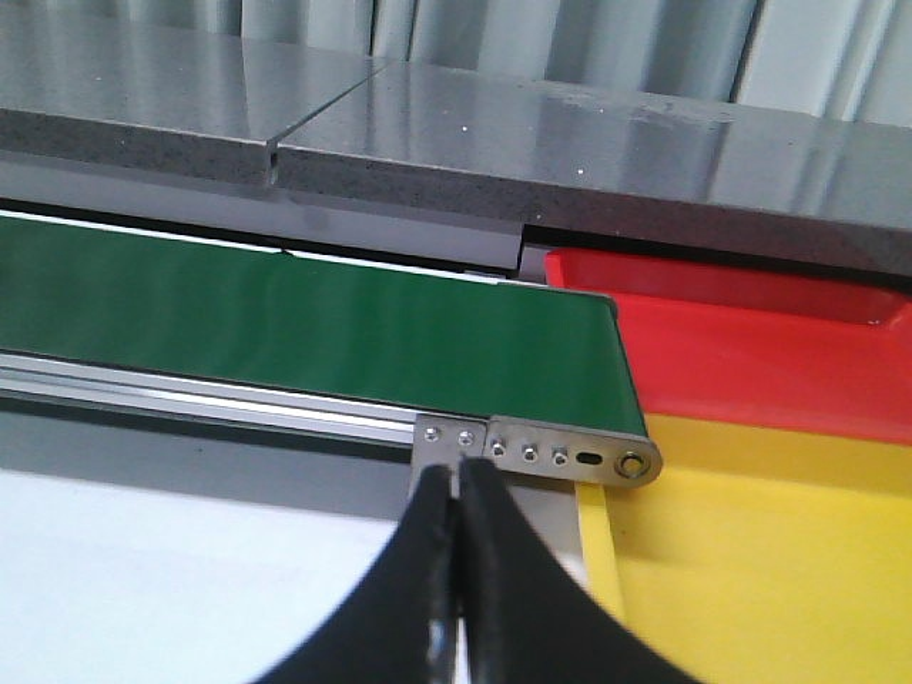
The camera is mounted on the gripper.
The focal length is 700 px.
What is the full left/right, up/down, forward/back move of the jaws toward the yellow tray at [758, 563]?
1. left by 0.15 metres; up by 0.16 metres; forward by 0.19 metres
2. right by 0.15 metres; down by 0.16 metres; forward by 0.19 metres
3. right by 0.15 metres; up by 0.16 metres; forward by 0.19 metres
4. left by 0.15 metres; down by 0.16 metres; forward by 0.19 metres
2
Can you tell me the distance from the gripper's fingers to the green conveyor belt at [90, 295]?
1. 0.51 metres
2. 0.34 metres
2
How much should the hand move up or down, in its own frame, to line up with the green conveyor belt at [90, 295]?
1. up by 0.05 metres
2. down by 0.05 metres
2
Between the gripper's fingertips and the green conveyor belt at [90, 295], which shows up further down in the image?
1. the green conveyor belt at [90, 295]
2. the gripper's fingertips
2
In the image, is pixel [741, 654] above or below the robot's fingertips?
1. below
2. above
1
